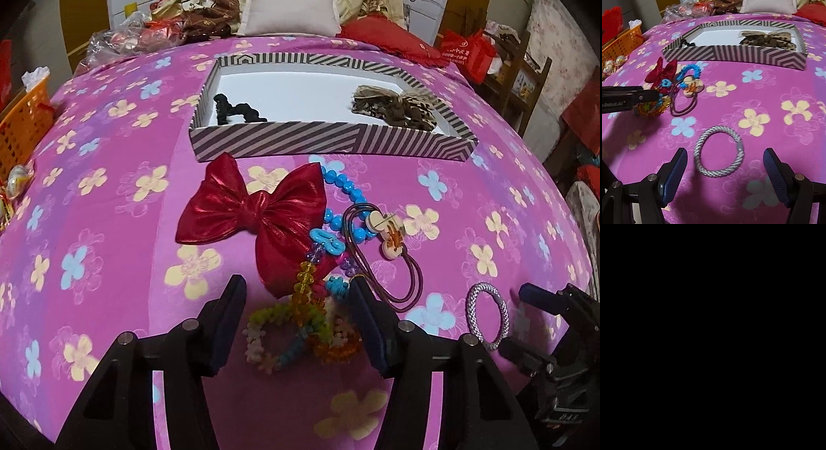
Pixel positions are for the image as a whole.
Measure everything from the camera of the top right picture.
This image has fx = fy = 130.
- distance camera pixel (701, 106)
In millimetres, please. Format: JSON
- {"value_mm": 195}
- Where along the depth axis is pixel (785, 78), counting from the camera, in millimetres? Format: JSON
- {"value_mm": 198}
- Estimate how far pixel (656, 58) lies from pixel (701, 106) in the physical scene. In millimetres, please. Format: JSON
- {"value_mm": 298}
- Distance of pixel (609, 130) from the lens, in millimetres? Format: JSON
- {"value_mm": 213}
- How far away from the viewer does pixel (732, 182) sit, in millimetres? Format: JSON
- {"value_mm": 119}
